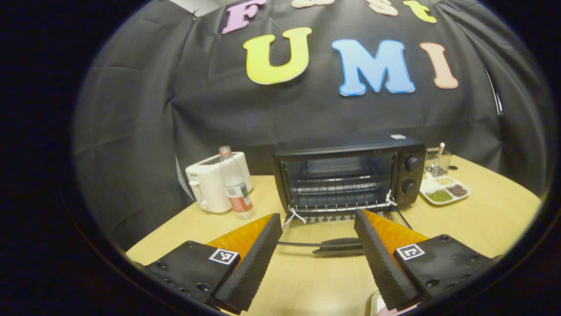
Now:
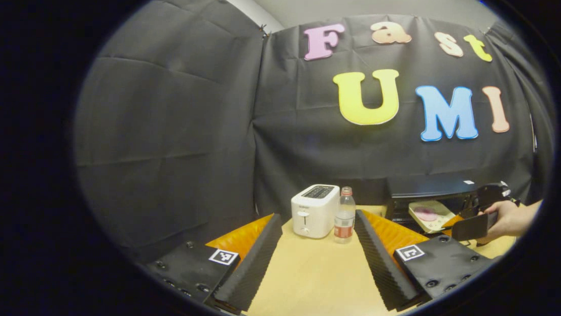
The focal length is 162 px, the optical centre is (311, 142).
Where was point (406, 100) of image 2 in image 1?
[320, 56]
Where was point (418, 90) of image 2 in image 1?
[335, 44]
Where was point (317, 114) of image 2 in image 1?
[227, 81]
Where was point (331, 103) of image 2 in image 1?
[239, 68]
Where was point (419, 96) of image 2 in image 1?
[336, 49]
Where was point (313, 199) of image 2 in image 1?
[204, 166]
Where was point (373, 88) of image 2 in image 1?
[282, 47]
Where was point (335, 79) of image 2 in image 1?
[245, 44]
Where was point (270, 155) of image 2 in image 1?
[188, 132]
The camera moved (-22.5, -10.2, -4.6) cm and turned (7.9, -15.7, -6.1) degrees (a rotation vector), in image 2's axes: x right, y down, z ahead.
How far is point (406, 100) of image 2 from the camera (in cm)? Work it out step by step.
Match in image 1: (320, 56)
Lens distortion: too large to triangulate
Estimated depth ~ 70.4 cm
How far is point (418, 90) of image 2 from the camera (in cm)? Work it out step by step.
Match in image 1: (335, 44)
Lens distortion: too large to triangulate
Estimated depth ~ 67.5 cm
